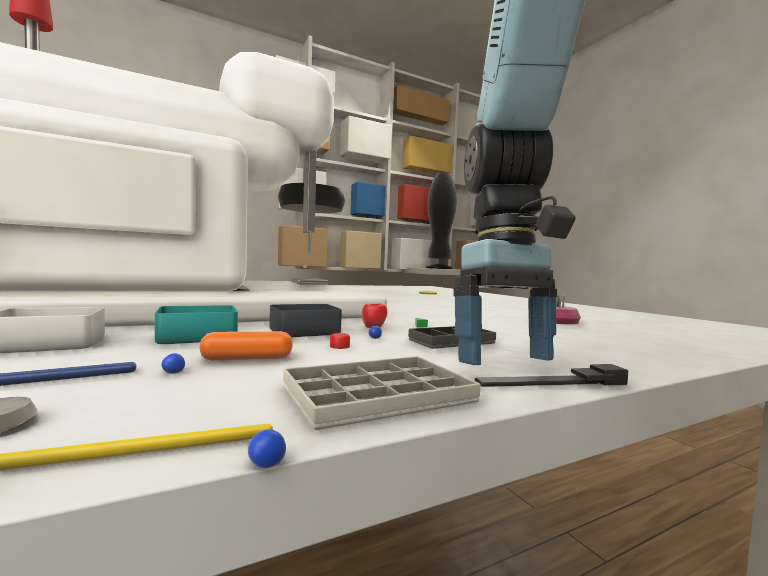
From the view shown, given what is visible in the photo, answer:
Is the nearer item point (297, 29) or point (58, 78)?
point (58, 78)

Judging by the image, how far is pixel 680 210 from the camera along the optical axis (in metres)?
3.047

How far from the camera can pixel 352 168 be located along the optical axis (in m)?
3.340

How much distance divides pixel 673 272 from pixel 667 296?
20.6cm

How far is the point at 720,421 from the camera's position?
232.6 centimetres

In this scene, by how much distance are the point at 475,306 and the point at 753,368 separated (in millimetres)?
463

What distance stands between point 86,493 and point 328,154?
11.265 feet

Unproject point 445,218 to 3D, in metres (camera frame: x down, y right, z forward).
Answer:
(-0.642, 0.568, 3.419)

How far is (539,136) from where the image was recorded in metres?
0.400

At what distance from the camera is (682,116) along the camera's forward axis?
3038mm

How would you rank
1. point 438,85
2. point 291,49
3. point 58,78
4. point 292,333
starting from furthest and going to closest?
1. point 291,49
2. point 438,85
3. point 58,78
4. point 292,333

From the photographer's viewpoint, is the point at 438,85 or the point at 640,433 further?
the point at 438,85

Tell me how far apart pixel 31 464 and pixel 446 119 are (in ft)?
13.130

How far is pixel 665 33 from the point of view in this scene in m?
3.151

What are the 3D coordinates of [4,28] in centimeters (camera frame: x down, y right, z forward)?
(-203.4, -297.5, 290.1)

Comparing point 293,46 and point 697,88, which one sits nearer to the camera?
point 697,88

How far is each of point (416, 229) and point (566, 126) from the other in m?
1.997

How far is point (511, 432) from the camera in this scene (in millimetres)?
318

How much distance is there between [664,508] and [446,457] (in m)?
1.714

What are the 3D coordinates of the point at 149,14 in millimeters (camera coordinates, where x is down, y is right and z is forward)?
(-2447, -2098, 3311)

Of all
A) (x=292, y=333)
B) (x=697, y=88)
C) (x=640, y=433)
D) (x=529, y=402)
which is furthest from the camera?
(x=697, y=88)

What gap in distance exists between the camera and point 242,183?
0.808 meters

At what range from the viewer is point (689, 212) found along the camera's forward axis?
9.815ft
